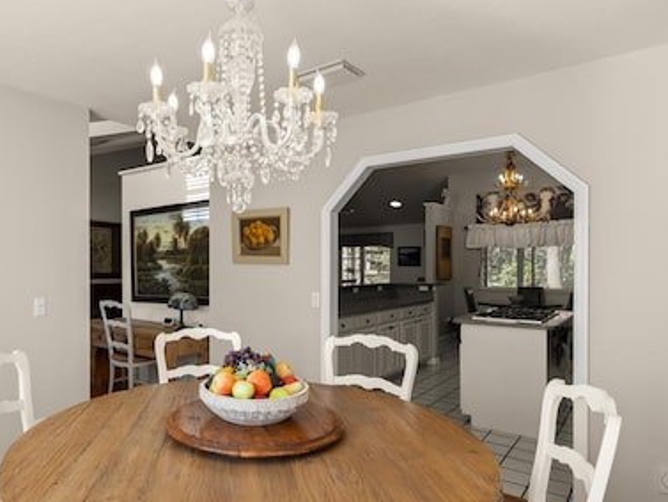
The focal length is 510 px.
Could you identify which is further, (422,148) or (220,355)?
(220,355)

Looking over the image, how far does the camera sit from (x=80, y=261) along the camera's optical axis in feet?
10.5

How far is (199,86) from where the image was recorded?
1612 mm

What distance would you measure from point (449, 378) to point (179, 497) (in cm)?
554

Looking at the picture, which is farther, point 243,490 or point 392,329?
point 392,329

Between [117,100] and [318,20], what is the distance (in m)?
1.57

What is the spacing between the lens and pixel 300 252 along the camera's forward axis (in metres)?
3.83

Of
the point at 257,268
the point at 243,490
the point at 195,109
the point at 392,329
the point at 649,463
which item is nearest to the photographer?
the point at 243,490

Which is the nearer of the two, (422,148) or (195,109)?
(195,109)

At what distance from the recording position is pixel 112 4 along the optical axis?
196cm

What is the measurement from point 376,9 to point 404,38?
13.0 inches

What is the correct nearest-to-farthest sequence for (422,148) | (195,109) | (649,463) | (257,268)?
(195,109)
(649,463)
(422,148)
(257,268)

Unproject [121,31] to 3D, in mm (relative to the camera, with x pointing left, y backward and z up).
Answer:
(951, -2192, 977)

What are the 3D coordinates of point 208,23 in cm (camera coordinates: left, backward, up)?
(55, -218, 97)

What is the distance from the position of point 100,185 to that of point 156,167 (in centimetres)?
172

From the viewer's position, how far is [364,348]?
18.3 ft

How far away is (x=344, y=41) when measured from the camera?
8.04ft

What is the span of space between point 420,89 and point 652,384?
1.96 meters

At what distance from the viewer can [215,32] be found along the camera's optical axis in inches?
89.2

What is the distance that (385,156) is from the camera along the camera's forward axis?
354 centimetres

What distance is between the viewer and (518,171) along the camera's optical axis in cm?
720

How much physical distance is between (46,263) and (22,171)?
22.9 inches

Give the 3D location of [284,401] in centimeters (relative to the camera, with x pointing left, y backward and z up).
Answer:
(16, -155, -46)
